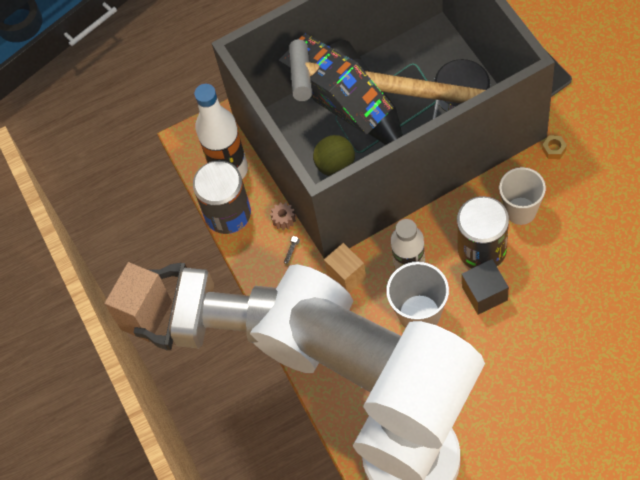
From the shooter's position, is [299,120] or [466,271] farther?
[299,120]

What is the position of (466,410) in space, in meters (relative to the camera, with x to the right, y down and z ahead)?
(0.211, 0.245, 2.074)

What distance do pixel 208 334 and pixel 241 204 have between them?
3.259 feet

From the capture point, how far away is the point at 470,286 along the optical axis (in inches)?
82.68

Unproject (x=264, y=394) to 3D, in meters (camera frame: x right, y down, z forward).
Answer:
(-0.118, 0.327, 3.053)

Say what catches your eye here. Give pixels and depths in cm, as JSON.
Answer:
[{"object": "hammer", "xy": [381, 81], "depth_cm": 209.5}, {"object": "block", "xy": [345, 268], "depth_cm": 212.6}]

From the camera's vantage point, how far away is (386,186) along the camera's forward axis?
6.867 ft

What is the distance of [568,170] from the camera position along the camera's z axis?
2222mm

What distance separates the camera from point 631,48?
7.557 feet

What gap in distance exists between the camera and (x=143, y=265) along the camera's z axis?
3.209 meters

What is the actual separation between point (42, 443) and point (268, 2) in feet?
3.887

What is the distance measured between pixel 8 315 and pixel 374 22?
4.260 ft

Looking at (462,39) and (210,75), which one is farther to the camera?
(210,75)

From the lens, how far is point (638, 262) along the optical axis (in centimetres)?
214.6

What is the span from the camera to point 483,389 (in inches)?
82.07

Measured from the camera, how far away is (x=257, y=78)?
87.99 inches

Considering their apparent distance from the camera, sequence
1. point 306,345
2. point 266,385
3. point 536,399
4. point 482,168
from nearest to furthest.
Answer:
point 306,345 < point 536,399 < point 482,168 < point 266,385

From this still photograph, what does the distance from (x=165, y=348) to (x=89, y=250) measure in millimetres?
1258
